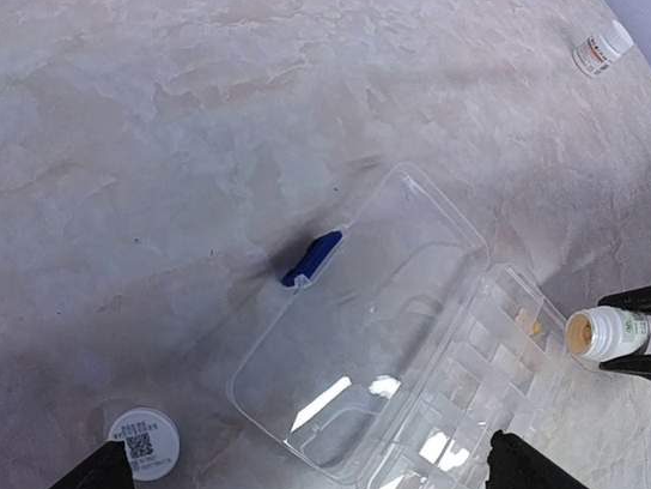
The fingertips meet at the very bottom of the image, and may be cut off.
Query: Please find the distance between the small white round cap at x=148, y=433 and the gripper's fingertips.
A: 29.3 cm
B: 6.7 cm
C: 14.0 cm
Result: B: 6.7 cm
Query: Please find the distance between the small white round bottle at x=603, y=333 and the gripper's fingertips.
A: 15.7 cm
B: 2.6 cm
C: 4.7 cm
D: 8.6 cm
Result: A: 15.7 cm
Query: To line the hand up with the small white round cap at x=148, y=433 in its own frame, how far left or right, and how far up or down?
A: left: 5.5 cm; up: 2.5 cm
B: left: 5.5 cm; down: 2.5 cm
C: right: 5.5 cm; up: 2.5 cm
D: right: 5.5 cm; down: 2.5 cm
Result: B: left: 5.5 cm; down: 2.5 cm
